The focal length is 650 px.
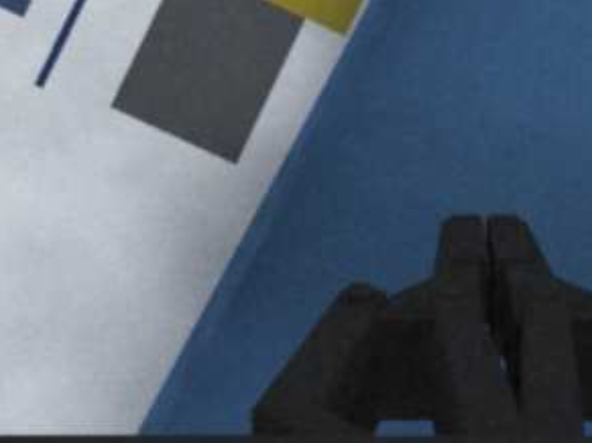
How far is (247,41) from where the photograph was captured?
0.593 ft

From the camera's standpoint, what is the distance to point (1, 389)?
8.05 inches

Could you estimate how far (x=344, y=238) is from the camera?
179 mm

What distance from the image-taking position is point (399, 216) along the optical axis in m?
0.18

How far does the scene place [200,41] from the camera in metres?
0.18

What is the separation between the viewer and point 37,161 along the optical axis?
0.20 meters

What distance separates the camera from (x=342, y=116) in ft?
0.57
